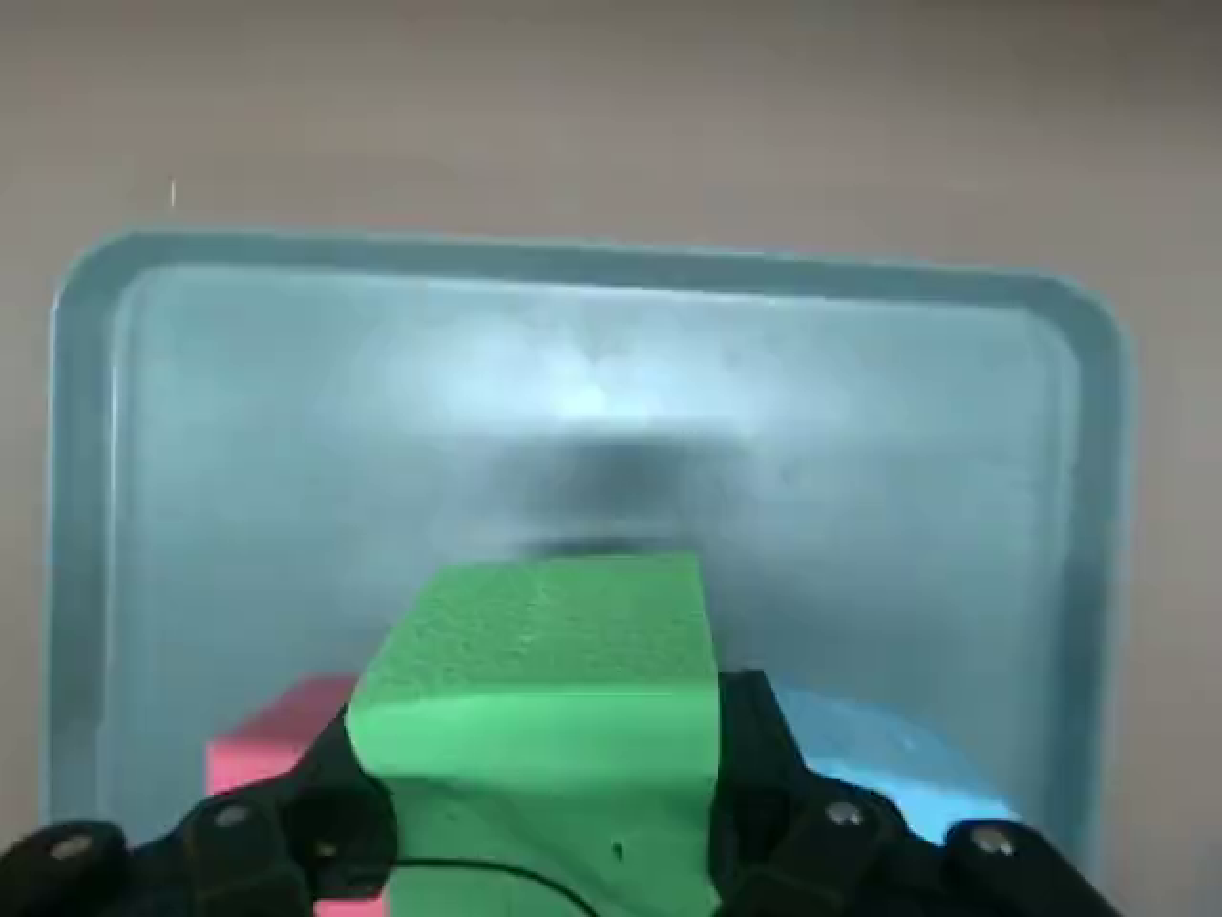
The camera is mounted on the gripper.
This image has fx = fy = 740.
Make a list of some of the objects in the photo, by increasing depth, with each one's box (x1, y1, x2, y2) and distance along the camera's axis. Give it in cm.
pink block: [206, 676, 386, 917], 19.6 cm
gray plastic tray: [44, 233, 1127, 860], 25.0 cm

